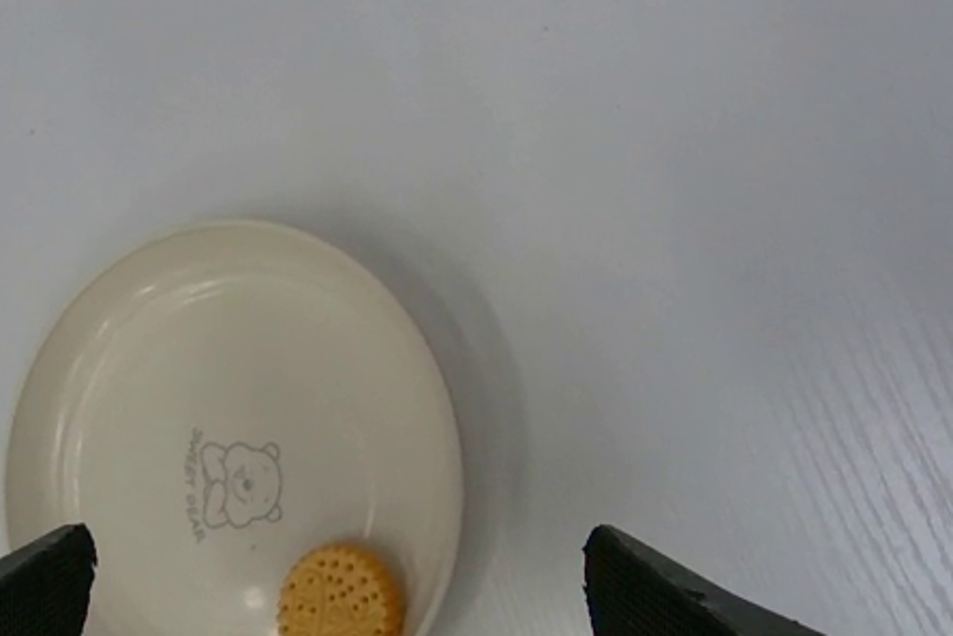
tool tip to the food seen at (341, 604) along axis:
5.8 centimetres
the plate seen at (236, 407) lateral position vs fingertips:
Left 4.1 centimetres
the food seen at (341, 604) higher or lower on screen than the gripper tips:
Lower
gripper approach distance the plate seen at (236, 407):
13.5 centimetres
